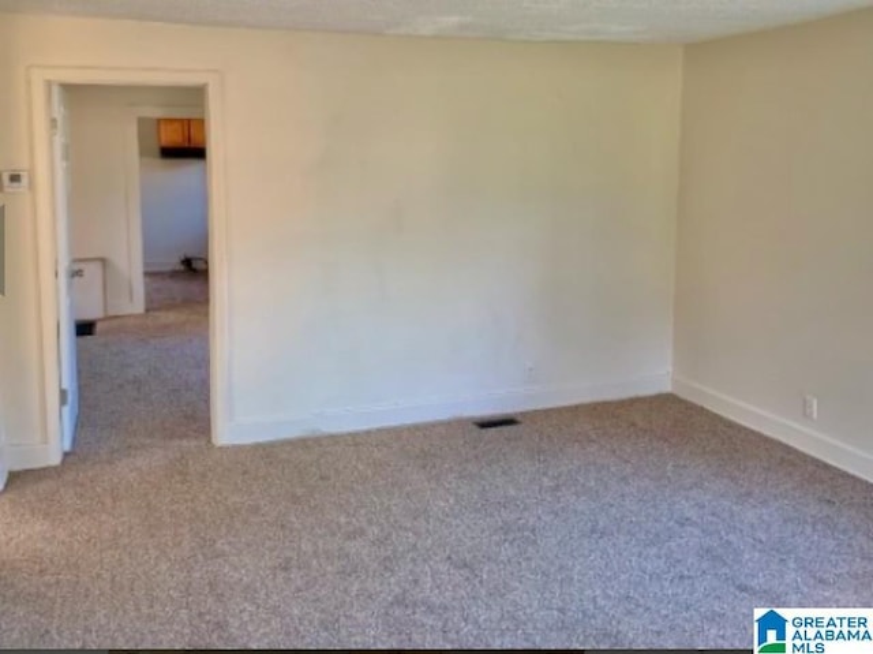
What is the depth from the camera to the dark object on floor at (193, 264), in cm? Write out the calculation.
Edge pixels: (179, 262), (208, 265)
Physical span parallel to the image plane ≈ 38.8 cm
Apparent span = √((208 - 179)² + (265 - 262)²) = 29 px
Focal length ≈ 880 px
Distance from the camera = focal length · physical span / apparent span = 880 · 38.8 / 29 = 1177.4 cm
